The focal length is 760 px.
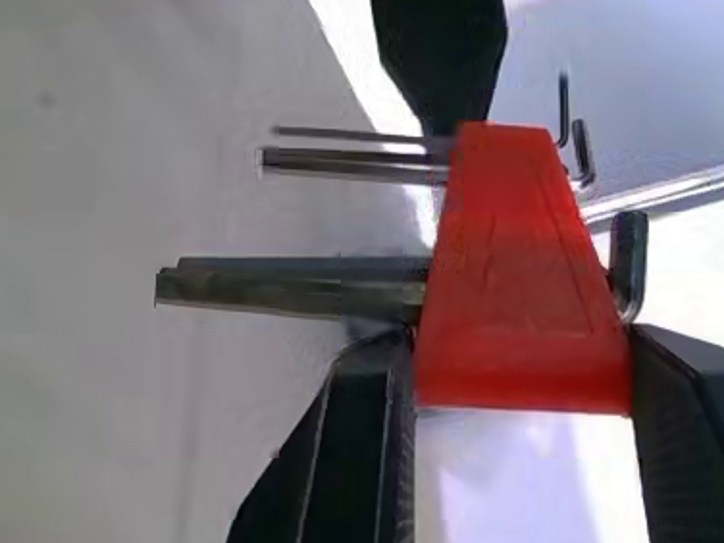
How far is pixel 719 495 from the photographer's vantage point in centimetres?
6.6

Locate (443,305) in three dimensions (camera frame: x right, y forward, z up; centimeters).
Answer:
(1.1, 10.4, -0.5)

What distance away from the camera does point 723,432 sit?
0.07 m

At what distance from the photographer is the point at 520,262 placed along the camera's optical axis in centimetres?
11.3

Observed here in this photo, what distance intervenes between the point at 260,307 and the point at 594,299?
0.05 metres

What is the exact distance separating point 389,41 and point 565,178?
0.144ft

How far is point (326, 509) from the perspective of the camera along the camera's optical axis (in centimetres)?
6.7

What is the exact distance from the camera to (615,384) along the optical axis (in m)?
0.10

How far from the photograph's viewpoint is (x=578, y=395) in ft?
0.31

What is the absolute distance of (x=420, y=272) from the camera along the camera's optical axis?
0.375 feet

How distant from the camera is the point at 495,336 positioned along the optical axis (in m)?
0.10

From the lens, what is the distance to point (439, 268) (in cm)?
11.1

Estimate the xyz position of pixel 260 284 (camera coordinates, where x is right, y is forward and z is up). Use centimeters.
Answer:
(-1.5, 11.1, -0.2)

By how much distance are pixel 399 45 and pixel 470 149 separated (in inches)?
0.96

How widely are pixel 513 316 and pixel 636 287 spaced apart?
26 millimetres

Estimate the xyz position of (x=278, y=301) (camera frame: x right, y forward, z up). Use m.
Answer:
(-0.012, 0.111, -0.004)

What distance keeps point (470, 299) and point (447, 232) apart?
1.8cm
